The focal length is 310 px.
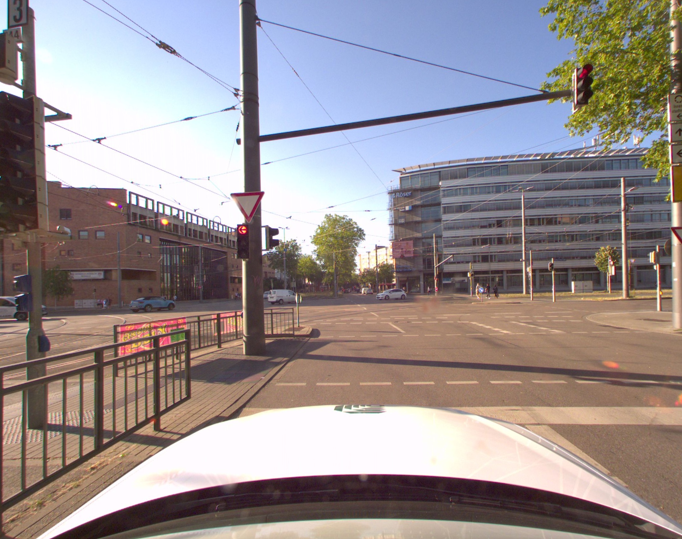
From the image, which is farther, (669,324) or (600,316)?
(600,316)

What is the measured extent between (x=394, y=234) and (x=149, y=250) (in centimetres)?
4799

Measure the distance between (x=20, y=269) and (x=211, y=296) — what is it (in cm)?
3147

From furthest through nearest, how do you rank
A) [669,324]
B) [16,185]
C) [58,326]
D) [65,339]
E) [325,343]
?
[58,326] > [65,339] > [669,324] > [325,343] > [16,185]

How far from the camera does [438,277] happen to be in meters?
65.8

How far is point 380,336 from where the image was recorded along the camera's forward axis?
977 cm

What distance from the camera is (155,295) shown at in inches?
2412

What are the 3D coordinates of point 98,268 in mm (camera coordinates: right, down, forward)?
(-41162, -99, 54692)

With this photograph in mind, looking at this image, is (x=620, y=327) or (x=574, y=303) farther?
(x=574, y=303)

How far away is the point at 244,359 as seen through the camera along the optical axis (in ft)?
23.1

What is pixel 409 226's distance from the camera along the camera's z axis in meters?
63.5

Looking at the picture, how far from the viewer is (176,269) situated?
216 feet

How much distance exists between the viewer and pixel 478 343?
26.8ft

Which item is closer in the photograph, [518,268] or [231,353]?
[231,353]

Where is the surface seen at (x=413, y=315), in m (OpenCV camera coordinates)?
(4.00, 2.53, 16.65)

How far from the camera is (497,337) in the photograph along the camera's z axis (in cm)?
901

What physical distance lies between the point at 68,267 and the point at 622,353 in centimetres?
7072

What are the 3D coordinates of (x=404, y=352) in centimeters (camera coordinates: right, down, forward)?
(153, 198, 725)

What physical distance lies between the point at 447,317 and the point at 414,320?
216 cm

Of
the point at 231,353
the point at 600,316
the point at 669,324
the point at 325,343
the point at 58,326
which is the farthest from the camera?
the point at 58,326

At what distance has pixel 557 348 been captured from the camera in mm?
7255

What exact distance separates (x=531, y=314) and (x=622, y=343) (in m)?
8.51

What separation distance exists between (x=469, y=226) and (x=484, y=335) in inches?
2125
